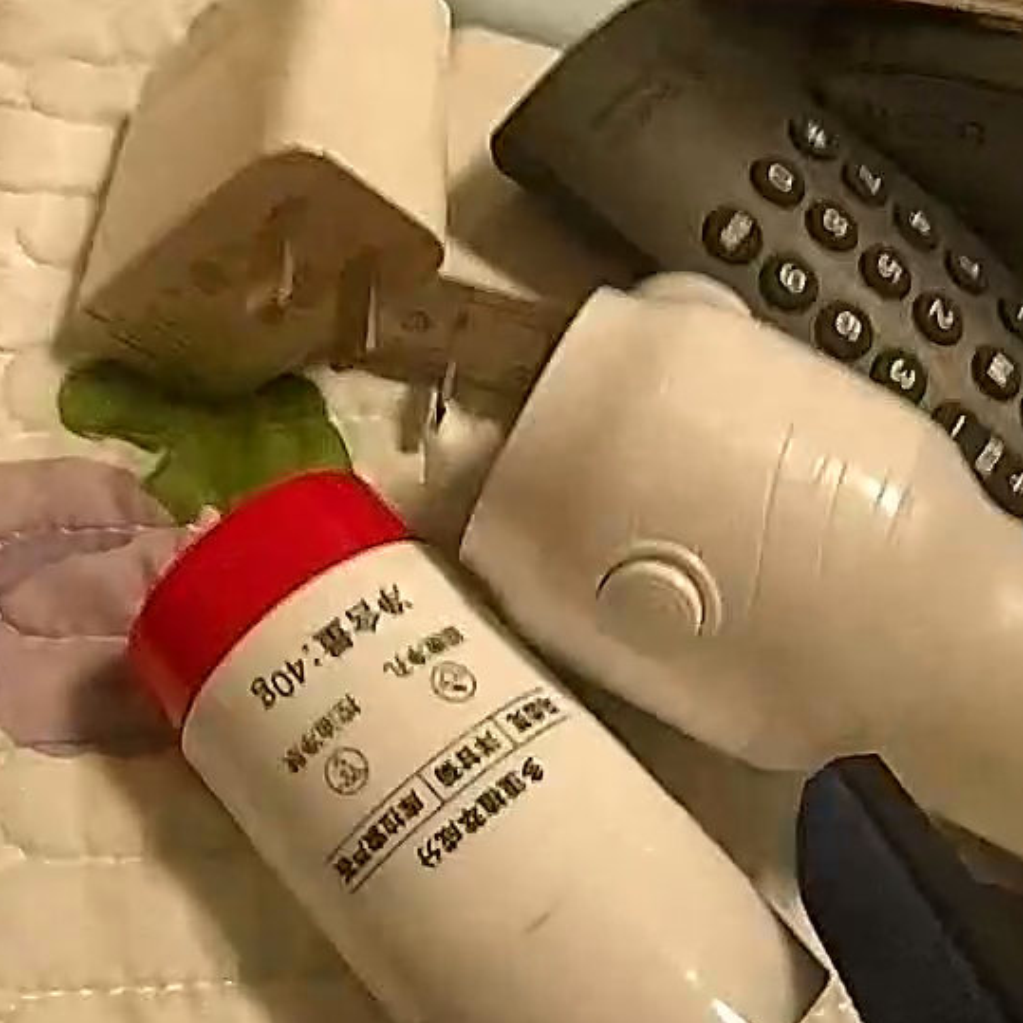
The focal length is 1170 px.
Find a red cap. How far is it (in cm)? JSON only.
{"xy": [279, 581], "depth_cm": 11.6}
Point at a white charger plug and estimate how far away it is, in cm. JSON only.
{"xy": [279, 156], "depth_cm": 12.7}
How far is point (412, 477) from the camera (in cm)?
15.3
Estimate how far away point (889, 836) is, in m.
0.088
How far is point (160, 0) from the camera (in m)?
0.194
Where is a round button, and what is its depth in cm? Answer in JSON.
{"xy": [655, 591], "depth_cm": 10.6}
